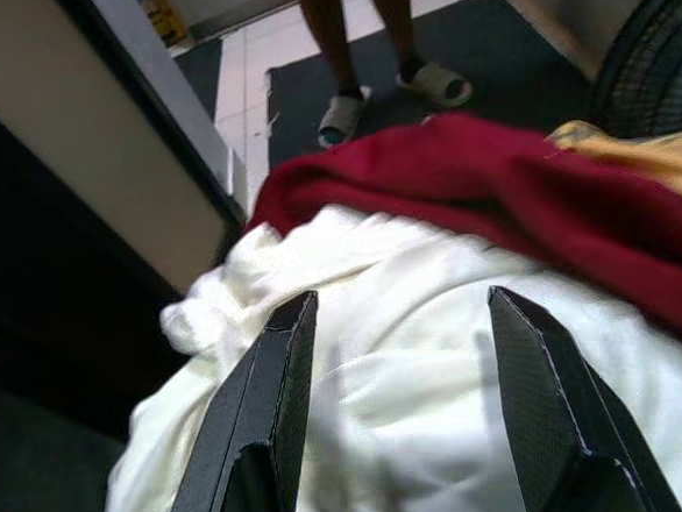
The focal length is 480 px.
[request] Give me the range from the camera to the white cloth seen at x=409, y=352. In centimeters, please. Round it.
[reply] 15 cm
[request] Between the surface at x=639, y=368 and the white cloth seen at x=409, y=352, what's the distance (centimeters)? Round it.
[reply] 6 cm
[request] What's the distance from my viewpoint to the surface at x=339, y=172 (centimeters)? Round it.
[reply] 21 cm
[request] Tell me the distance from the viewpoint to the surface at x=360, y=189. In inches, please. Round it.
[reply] 8 in
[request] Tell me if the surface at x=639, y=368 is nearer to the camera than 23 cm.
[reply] yes
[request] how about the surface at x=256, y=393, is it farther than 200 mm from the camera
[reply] no
